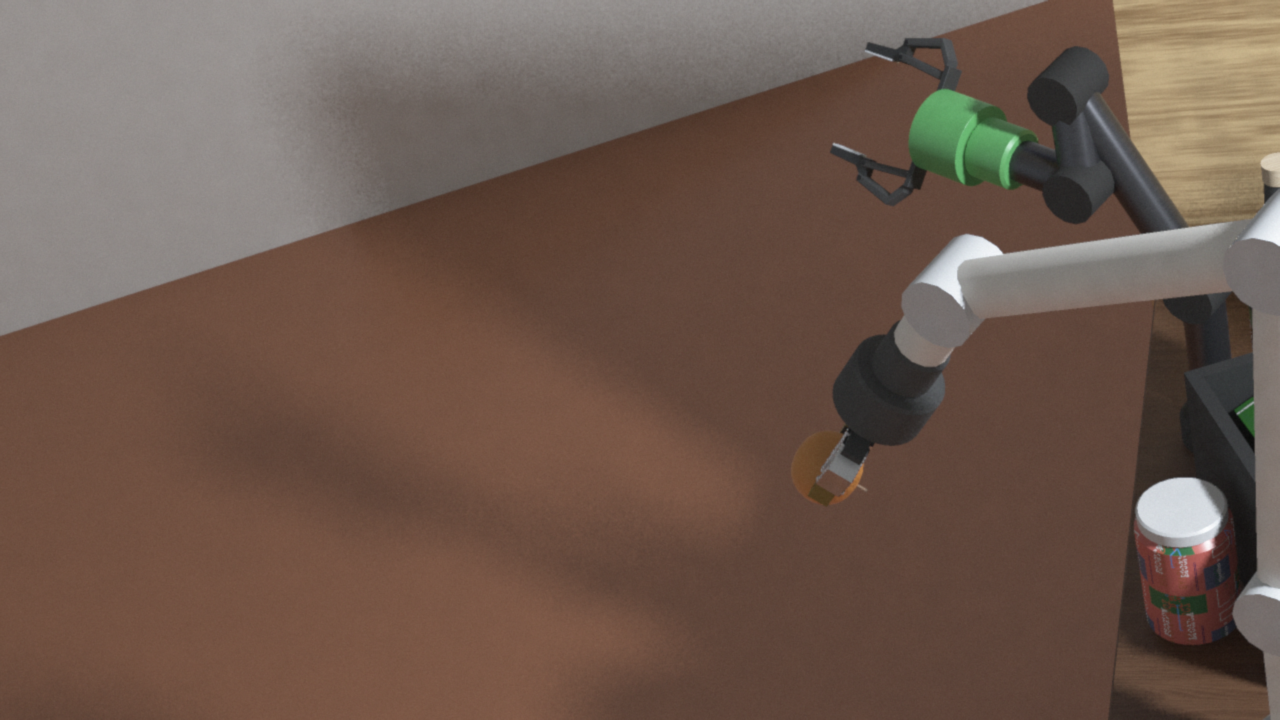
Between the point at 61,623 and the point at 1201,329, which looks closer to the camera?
the point at 1201,329

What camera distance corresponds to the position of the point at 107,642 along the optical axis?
3.635 meters

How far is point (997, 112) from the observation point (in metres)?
2.194

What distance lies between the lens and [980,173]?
7.131 feet

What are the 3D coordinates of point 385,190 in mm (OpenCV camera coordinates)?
(-490, -327, 4475)

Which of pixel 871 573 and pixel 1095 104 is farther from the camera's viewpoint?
pixel 871 573

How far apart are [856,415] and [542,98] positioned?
2.583 meters

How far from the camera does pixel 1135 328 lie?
3664mm

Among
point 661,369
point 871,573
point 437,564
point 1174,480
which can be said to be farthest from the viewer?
point 661,369

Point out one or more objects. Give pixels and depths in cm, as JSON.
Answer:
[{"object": "jar", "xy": [1187, 560], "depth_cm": 197.5}]

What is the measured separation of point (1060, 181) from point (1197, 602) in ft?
1.298

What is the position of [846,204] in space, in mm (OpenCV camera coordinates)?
(368, -277, 4143)

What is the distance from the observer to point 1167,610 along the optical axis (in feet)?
6.628

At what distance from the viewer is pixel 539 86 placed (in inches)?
174.21

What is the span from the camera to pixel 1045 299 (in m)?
1.756

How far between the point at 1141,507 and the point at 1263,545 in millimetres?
262

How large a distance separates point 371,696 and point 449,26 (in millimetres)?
1448

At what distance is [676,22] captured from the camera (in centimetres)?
441.4
